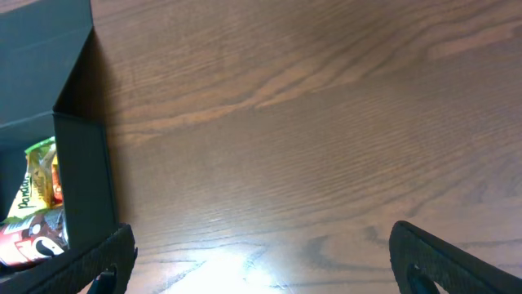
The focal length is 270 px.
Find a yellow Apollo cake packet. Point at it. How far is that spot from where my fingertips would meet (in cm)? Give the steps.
Where the fingertips would meet: at (257, 243), depth ~ 9.5 cm
Yellow Apollo cake packet: at (33, 199), depth ~ 33.2 cm
Ahead = object depth - fingertip depth = 33.2 - 9.5 = 23.7 cm
Right of the fingertips ~ -28.4 cm
Down from the fingertips ~ 3.4 cm
Straight-line distance = sqrt(ahead**2 + right**2 + down**2) = sqrt(23.7**2 + (-28.4)**2 + 3.4**2) = 37.1 cm
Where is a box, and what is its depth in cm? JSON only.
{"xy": [46, 28], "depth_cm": 42.5}
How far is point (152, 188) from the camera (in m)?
0.37
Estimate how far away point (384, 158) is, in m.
0.32
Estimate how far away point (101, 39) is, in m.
0.41
